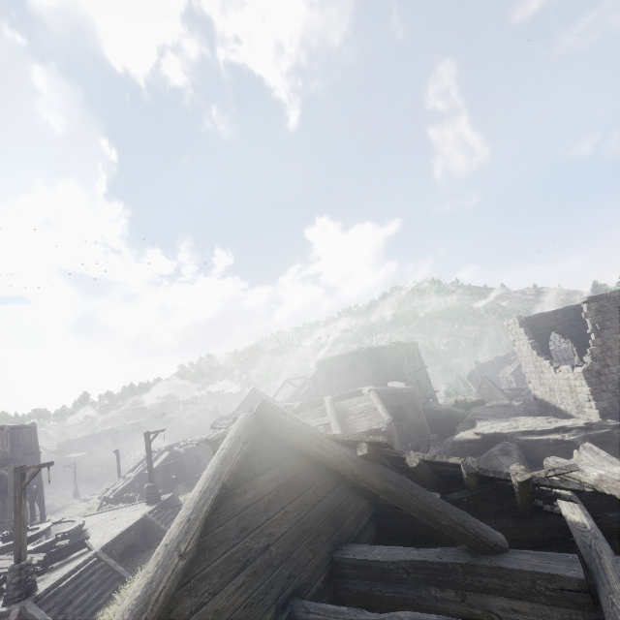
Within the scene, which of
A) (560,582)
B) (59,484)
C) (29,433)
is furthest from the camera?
(59,484)

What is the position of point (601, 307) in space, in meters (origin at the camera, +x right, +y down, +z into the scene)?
(17.42, -0.14, 18.55)

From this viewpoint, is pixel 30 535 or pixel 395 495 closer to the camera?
pixel 395 495

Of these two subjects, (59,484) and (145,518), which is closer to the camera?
(145,518)

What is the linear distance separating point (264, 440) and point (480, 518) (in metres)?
5.47

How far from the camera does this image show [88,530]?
1888 centimetres

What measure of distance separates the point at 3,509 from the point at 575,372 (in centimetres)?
4564

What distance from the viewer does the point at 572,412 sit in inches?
770

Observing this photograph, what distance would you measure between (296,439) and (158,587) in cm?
256

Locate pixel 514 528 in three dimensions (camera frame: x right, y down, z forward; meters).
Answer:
(4.43, 4.72, 6.70)

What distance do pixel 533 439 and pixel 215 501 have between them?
726 inches

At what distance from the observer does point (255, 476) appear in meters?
5.29

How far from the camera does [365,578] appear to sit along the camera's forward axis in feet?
19.0

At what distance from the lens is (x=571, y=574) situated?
4336 mm

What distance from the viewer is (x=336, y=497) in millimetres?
6980

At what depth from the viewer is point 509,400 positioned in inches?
1542

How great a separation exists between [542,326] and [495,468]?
13.5m

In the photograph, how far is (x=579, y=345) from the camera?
23.3m

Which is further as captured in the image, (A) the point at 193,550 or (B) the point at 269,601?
(B) the point at 269,601

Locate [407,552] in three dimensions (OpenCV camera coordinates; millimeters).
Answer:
(1784, 4446, 5680)

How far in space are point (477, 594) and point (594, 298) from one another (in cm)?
2068

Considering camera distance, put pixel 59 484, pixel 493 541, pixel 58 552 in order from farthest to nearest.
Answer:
pixel 59 484
pixel 58 552
pixel 493 541

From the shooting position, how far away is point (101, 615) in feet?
40.5
